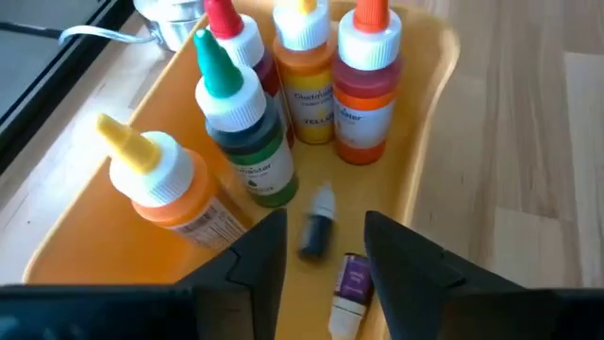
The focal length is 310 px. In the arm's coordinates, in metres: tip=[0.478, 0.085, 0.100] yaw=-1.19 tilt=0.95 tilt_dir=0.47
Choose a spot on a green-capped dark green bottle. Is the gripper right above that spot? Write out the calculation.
Green-capped dark green bottle: pixel (243, 128)
Where the gripper would land: (338, 278)
Error right in the picture ≈ -0.036 m
Error up in the picture ≈ 0.045 m
Picture right, in the arm's axes = (cos(yaw), sin(yaw)) = (cos(-1.19), sin(-1.19)) = (0.372, -0.928)
Picture up, in the arm's axes = (-sin(yaw), cos(yaw)) = (0.928, 0.372)
Move = error right × picture right + error up × picture up = -0.036 × (0.372, -0.928) + 0.045 × (0.928, 0.372) = (0.028, 0.050) m
Goal = tip + move = (0.478, 0.085) + (0.028, 0.050) = (0.506, 0.135) m
Distance to move = √(0.028² + 0.050²) = 0.057 m
Lined up (within 0.02 m)? 0.057 ≥ 0.02, so no
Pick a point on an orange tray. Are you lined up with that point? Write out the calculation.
Orange tray: pixel (104, 246)
Where the gripper would land: (338, 278)
Error right in the picture ≈ -0.110 m
Error up in the picture ≈ 0.007 m
Picture right, in the arm's axes = (cos(yaw), sin(yaw)) = (cos(-1.19), sin(-1.19)) = (0.372, -0.928)
Picture up, in the arm's axes = (-sin(yaw), cos(yaw)) = (0.928, 0.372)
Move = error right × picture right + error up × picture up = -0.110 × (0.372, -0.928) + 0.007 × (0.928, 0.372) = (-0.034, 0.105) m
Goal = tip + move = (0.478, 0.085) + (-0.034, 0.105) = (0.444, 0.190) m
Distance to move = √((-0.034)² + 0.105²) = 0.110 m
Lined up (within 0.02 m)? 0.110 ≥ 0.02, so no
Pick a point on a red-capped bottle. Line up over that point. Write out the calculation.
Red-capped bottle: pixel (233, 27)
Where the gripper would land: (338, 278)
Error right in the picture ≈ -0.039 m
Error up in the picture ≈ 0.086 m
Picture right, in the arm's axes = (cos(yaw), sin(yaw)) = (cos(-1.19), sin(-1.19)) = (0.372, -0.928)
Picture up, in the arm's axes = (-sin(yaw), cos(yaw)) = (0.928, 0.372)
Move = error right × picture right + error up × picture up = -0.039 × (0.372, -0.928) + 0.086 × (0.928, 0.372) = (0.065, 0.068) m
Goal = tip + move = (0.478, 0.085) + (0.065, 0.068) = (0.543, 0.153) m
Distance to move = √(0.065² + 0.068²) = 0.094 m
Lined up before moving (within 0.02 m)? 0.094 ≥ 0.02, so no
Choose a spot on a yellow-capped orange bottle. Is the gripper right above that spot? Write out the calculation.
Yellow-capped orange bottle: pixel (160, 174)
Where the gripper would land: (338, 278)
Error right in the picture ≈ -0.062 m
Error up in the picture ≈ 0.017 m
Picture right, in the arm's axes = (cos(yaw), sin(yaw)) = (cos(-1.19), sin(-1.19)) = (0.372, -0.928)
Picture up, in the arm's axes = (-sin(yaw), cos(yaw)) = (0.928, 0.372)
Move = error right × picture right + error up × picture up = -0.062 × (0.372, -0.928) + 0.017 × (0.928, 0.372) = (-0.007, 0.064) m
Goal = tip + move = (0.478, 0.085) + (-0.007, 0.064) = (0.471, 0.149) m
Distance to move = √((-0.007)² + 0.064²) = 0.064 m
Lined up (within 0.02 m)? 0.064 ≥ 0.02, so no
